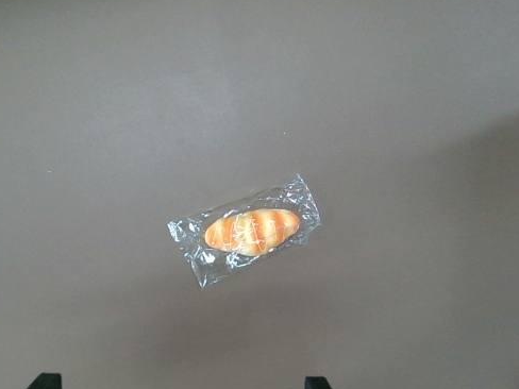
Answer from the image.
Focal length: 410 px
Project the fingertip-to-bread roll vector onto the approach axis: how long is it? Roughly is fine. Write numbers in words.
Seventeen inches.
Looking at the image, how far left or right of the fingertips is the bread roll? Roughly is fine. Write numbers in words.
Three inches to the right.
